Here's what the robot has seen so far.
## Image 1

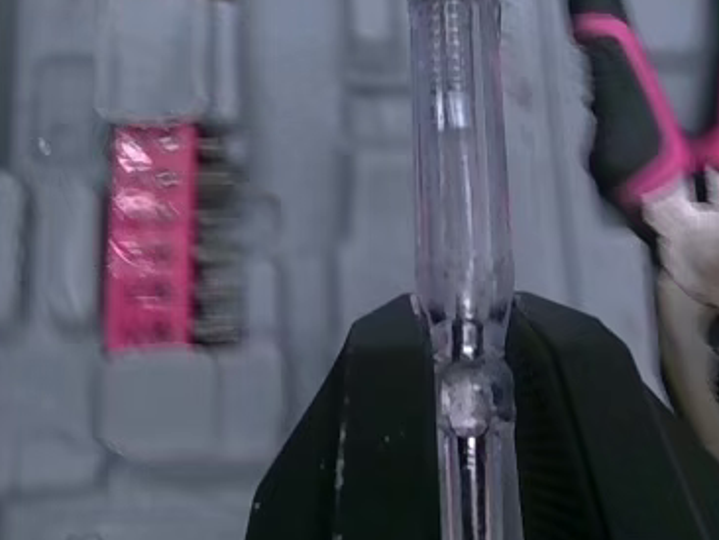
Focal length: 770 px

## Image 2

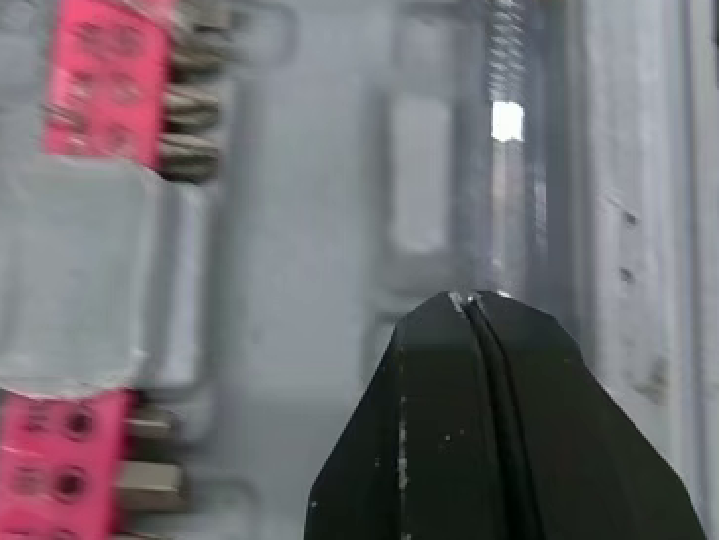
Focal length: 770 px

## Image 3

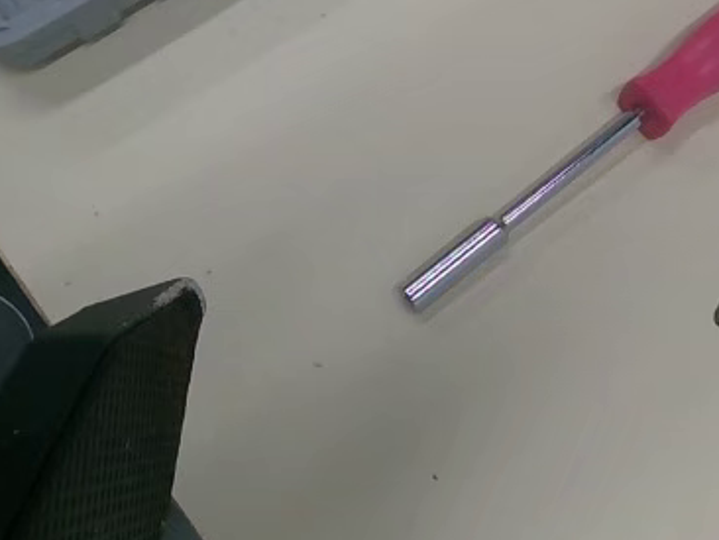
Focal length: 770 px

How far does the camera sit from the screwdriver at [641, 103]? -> About 0.216 m.
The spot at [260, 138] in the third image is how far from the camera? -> About 0.226 m.
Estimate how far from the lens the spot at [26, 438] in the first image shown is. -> About 0.152 m.
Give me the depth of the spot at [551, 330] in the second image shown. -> About 0.086 m.
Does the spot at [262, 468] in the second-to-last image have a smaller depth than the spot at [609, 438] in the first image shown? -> Nope.
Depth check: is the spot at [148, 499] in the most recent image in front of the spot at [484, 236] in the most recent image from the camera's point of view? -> Yep.
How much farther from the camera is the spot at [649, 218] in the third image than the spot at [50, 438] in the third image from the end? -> 0.068 m.
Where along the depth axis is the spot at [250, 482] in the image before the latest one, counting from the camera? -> About 0.112 m.
